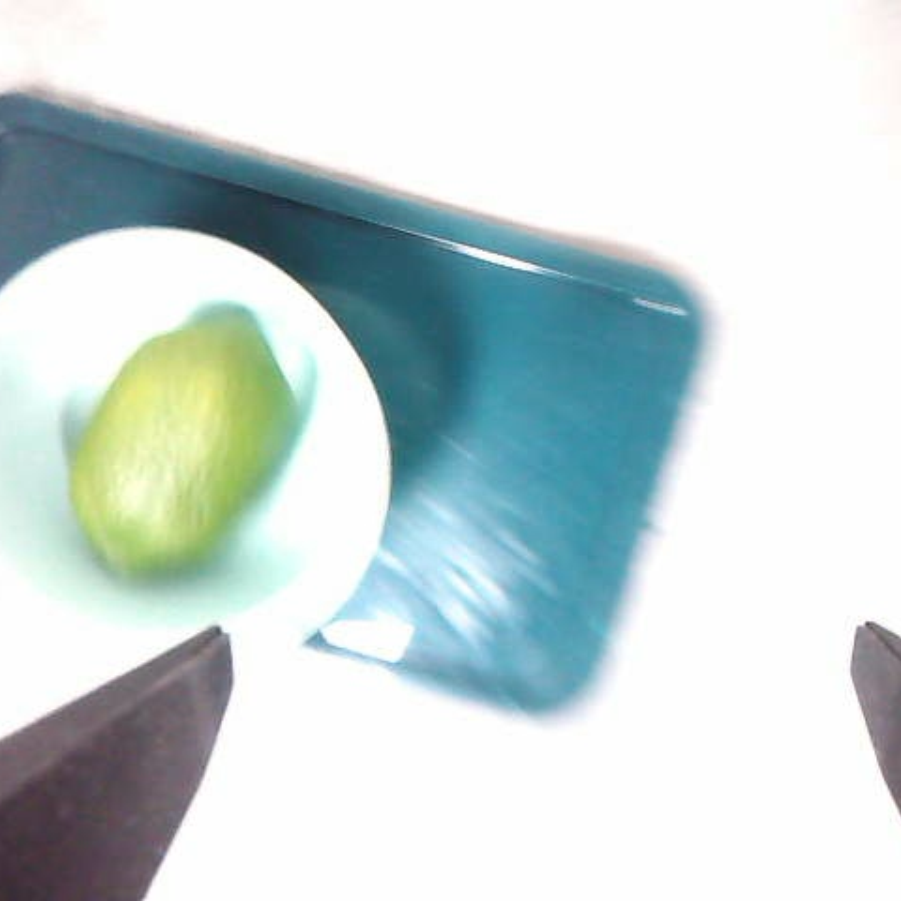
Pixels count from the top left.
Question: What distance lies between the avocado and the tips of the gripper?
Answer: ~15.1 cm

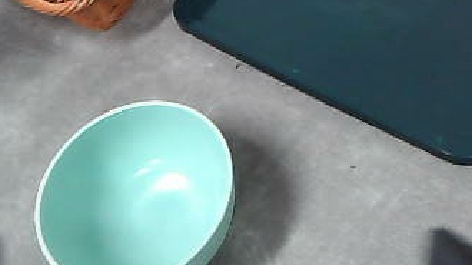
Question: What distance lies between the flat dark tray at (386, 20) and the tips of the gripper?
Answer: ~36.1 cm

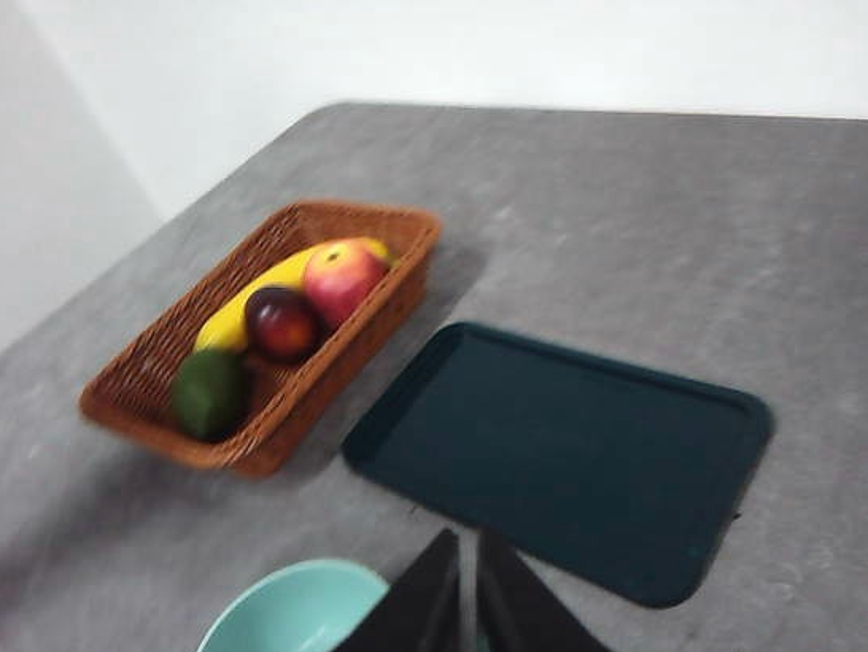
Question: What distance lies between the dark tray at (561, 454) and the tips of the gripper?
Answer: ~36.3 cm

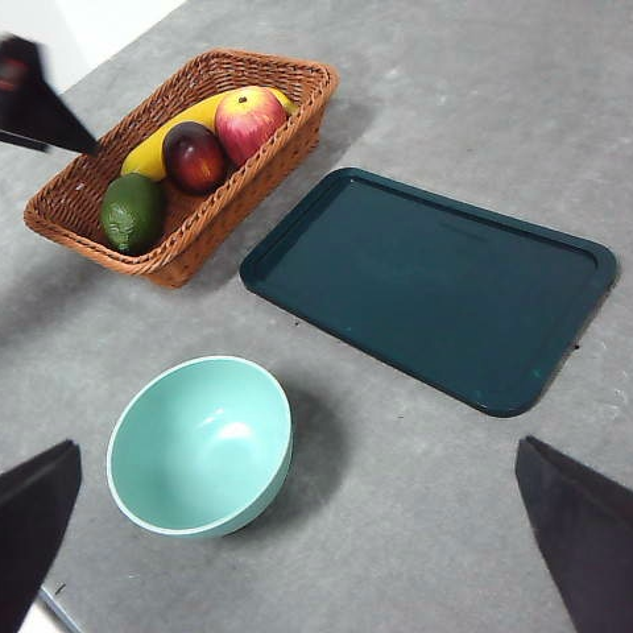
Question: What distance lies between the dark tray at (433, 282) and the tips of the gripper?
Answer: ~36.3 cm

